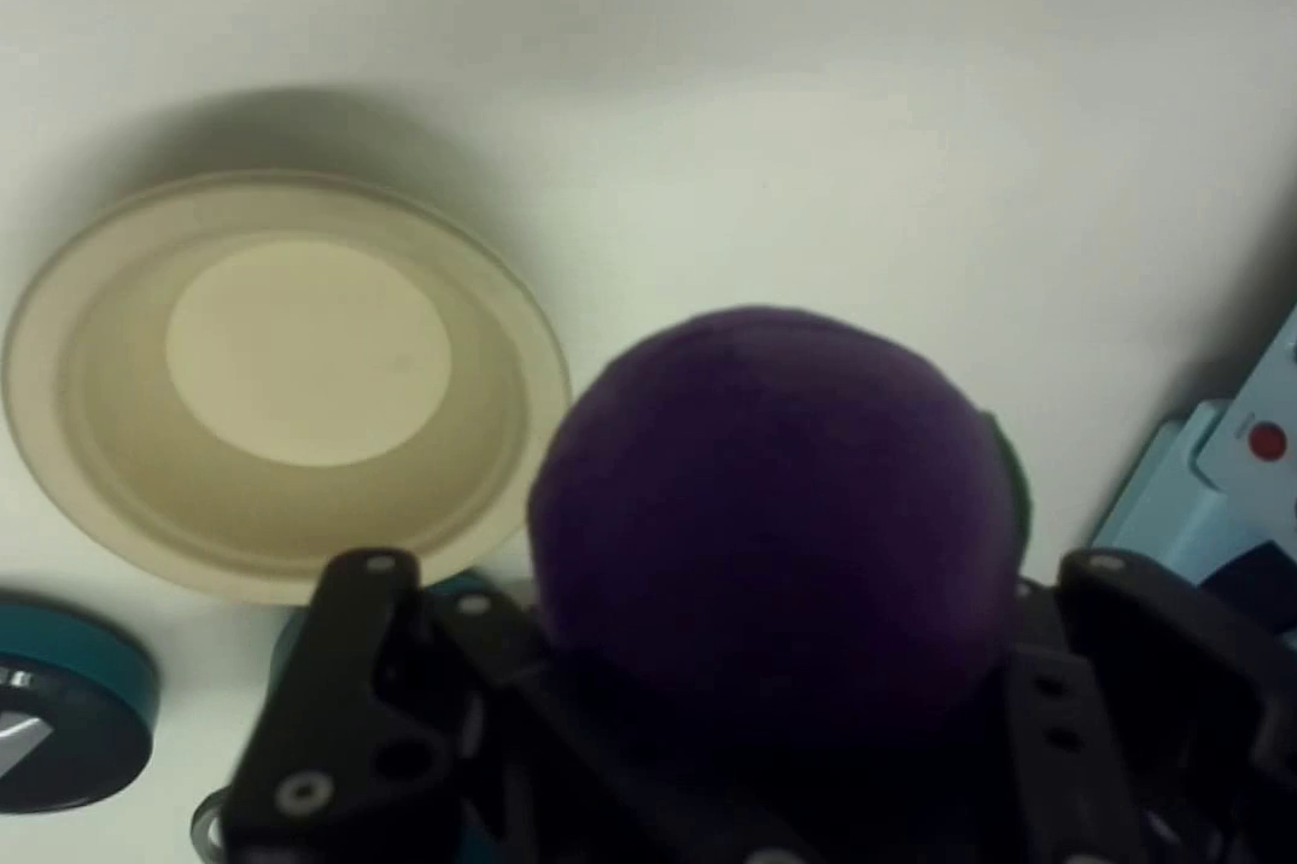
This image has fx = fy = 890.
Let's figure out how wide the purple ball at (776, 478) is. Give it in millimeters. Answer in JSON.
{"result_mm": 55}

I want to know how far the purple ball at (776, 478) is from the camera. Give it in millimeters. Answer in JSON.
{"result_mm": 94}

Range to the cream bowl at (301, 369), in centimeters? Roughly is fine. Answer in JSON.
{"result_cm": 29}

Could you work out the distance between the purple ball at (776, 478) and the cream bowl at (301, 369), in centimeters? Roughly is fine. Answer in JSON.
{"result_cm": 22}

